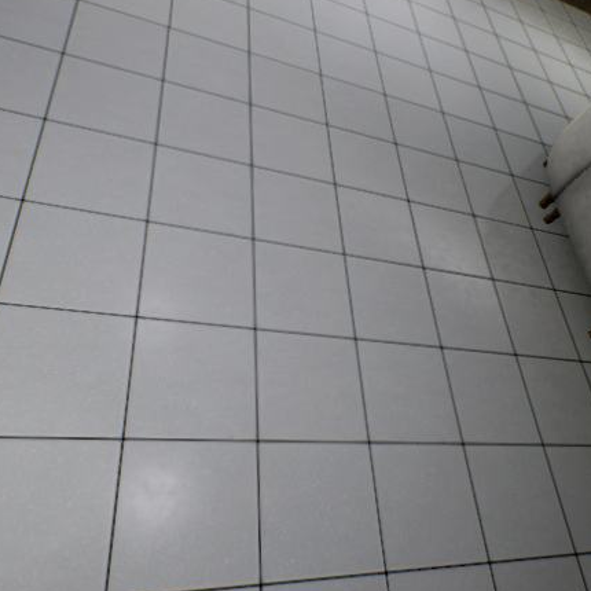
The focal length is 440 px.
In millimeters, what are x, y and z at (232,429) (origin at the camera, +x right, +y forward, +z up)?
(-247, 1705, -537)

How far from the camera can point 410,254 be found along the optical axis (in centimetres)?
256

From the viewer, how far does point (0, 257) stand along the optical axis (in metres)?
1.76

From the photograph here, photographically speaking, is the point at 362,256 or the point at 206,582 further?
the point at 362,256

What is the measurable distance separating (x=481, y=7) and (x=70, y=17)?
4.09 m

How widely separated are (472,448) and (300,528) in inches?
37.1

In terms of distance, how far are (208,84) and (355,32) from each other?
5.13 feet

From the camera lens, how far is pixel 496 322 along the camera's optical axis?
2.52 metres

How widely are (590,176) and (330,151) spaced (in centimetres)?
167

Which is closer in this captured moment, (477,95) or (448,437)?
(448,437)

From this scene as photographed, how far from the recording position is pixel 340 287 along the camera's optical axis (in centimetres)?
226

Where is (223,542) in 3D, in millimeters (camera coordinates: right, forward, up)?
(-255, 1486, -877)

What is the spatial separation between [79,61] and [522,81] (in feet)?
12.4

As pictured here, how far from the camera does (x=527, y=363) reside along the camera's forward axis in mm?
2433

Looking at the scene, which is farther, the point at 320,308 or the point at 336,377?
the point at 320,308

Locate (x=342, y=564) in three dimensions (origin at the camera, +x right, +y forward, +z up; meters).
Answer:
(0.18, 1.58, -1.02)

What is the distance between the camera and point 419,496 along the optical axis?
5.96 feet

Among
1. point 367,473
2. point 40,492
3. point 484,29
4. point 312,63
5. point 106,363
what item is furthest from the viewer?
point 484,29

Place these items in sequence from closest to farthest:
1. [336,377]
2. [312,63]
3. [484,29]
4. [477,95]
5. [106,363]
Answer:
[106,363], [336,377], [312,63], [477,95], [484,29]

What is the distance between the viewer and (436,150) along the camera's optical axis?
319 centimetres

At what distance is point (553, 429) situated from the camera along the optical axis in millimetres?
2254

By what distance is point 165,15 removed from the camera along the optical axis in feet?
9.50

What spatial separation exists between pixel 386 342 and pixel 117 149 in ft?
5.35
